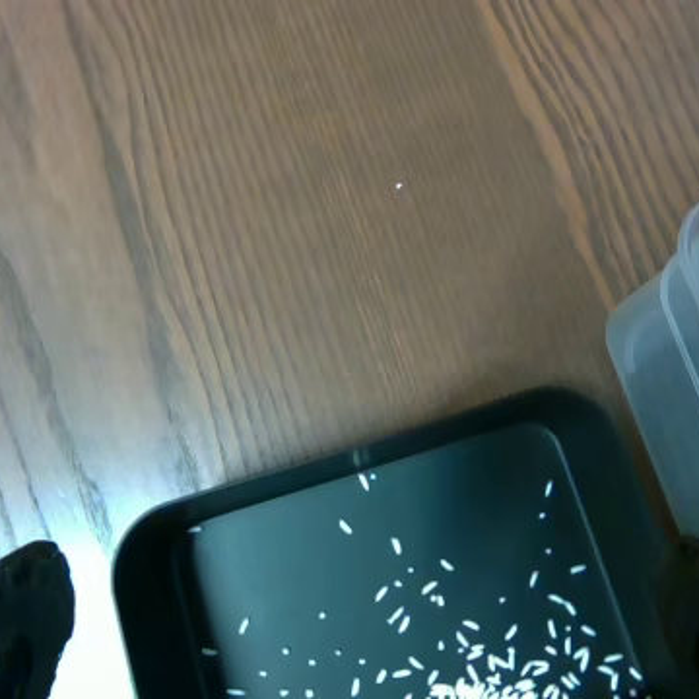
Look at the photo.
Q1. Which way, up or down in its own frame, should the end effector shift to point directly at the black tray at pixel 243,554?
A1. Down

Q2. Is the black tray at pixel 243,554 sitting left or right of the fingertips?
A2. Left

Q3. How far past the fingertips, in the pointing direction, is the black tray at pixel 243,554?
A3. 124 mm

